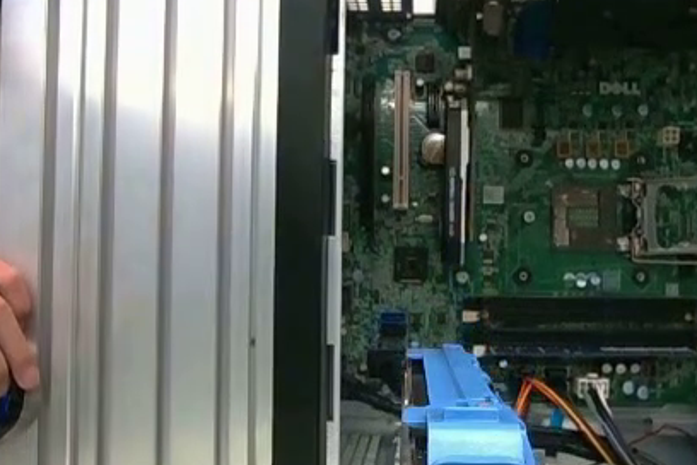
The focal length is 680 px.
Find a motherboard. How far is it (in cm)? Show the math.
Position in the image: (542, 206)
Endpoints: (525, 375), (547, 58)
Apparent size = √((547 − 525)² + (375 − 58)²) = 318 px
True size ≈ 20.1 cm
Distance = focal length × true size / apparent size = 680 × 20.1 / 318 = 43.0 cm
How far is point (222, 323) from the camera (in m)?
0.449
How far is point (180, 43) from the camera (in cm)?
45.5
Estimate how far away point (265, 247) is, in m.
0.450
